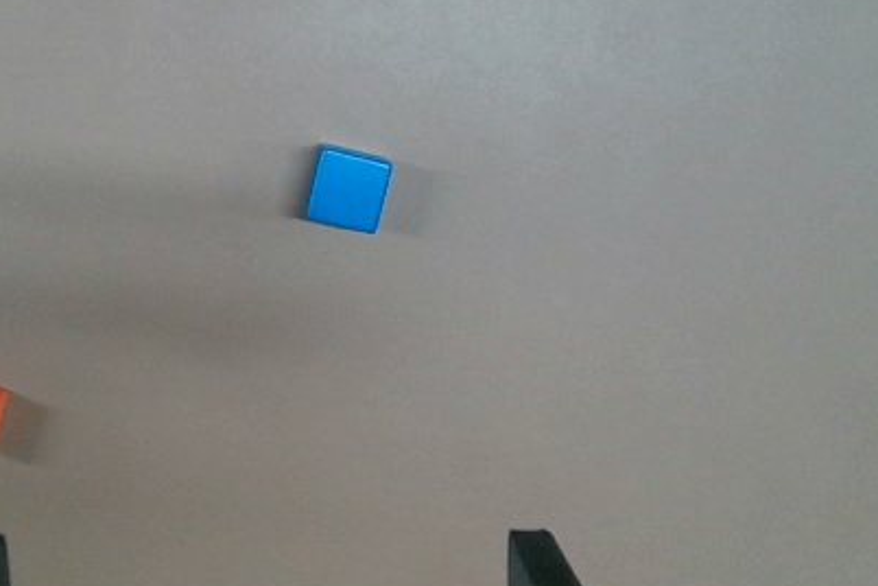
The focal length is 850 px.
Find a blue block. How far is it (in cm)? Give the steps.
Pixel: (350, 180)
Opposite edges: (313, 181), (385, 199)
Apparent span = sqrt((385 - 313)**2 + (199 - 181)**2) = 74 px
True span ~ 5.0 cm
Distance from the camera = focal length * true span / apparent span = 850 * 5.0 / 74 = 57.4 cm
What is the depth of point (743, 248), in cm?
62.1
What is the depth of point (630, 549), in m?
0.67
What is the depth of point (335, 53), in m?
0.60
